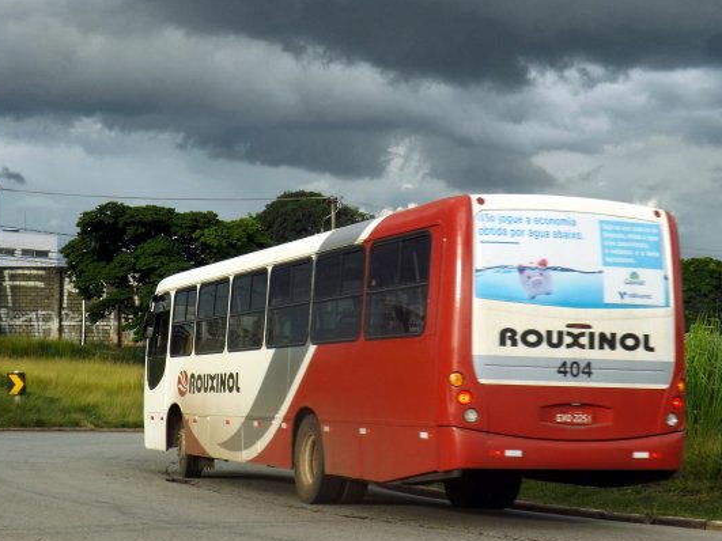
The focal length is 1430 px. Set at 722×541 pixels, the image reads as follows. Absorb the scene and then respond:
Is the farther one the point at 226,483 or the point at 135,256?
the point at 135,256

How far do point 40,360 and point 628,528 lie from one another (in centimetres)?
5073

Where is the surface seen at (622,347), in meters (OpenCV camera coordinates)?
(2.57, 0.76, 14.07)

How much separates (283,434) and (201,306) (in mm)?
4424

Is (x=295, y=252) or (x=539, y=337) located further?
(x=295, y=252)

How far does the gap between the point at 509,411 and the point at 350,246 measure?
3.41 m

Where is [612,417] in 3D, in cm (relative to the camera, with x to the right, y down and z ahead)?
(245, 144, 1394)

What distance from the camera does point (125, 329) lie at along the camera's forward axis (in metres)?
71.7

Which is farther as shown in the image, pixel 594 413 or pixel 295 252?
pixel 295 252

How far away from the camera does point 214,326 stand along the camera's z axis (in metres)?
21.1

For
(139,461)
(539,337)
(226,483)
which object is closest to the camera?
(539,337)

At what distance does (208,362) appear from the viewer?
2118 centimetres

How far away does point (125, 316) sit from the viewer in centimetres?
7490

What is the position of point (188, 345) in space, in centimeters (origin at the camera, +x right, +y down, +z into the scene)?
(-270, 118, 2243)

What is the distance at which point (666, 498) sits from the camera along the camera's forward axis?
676 inches

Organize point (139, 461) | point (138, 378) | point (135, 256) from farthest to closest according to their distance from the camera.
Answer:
point (135, 256)
point (138, 378)
point (139, 461)

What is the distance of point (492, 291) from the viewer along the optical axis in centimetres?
1373

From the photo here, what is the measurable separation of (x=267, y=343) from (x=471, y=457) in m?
5.74

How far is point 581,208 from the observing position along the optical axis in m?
14.3

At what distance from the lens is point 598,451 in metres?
13.8

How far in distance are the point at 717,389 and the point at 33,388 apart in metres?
34.2

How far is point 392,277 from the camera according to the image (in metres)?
15.0

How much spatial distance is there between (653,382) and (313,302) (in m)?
4.63
